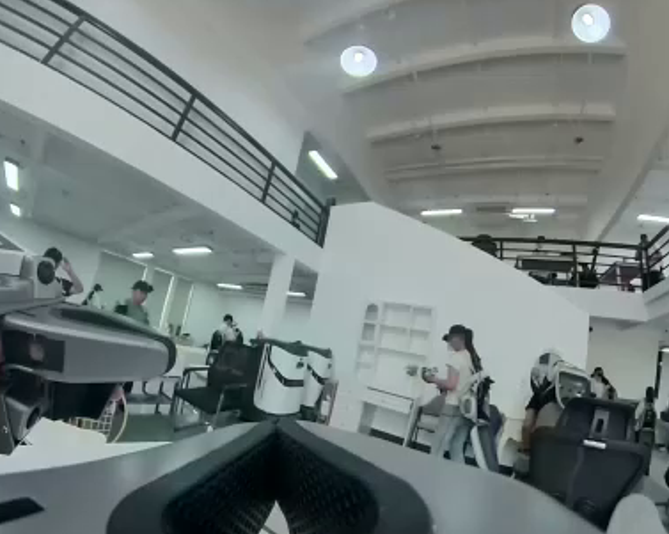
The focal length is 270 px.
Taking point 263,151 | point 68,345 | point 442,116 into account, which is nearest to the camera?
point 68,345

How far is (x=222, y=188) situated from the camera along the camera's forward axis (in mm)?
2735

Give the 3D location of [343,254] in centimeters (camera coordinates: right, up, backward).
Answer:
(13.9, 19.0, -412.4)

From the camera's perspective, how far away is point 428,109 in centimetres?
442.4

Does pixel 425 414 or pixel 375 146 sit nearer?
pixel 425 414

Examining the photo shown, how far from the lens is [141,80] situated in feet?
5.916

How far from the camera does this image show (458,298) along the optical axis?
3323 mm

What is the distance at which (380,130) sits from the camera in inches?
194.43

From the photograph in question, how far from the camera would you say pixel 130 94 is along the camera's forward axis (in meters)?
1.711

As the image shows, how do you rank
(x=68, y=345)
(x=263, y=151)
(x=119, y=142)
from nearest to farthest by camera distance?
(x=68, y=345), (x=119, y=142), (x=263, y=151)

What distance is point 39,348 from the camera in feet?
0.287

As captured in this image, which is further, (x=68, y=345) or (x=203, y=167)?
(x=203, y=167)

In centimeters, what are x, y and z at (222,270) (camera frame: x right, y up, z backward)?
(-237.0, -5.5, -537.4)

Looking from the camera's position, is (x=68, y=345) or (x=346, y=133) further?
(x=346, y=133)

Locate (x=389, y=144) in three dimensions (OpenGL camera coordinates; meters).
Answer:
(1.168, 2.479, -5.334)

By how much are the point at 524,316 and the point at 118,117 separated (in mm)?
4643

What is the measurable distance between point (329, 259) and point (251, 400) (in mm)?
2354

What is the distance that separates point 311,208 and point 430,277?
82.78 inches

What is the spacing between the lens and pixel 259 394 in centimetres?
285.6

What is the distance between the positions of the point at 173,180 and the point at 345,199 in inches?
154.23

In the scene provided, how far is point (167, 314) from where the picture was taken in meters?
5.507

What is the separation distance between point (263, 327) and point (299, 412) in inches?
50.23

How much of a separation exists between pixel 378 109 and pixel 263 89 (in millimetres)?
2164
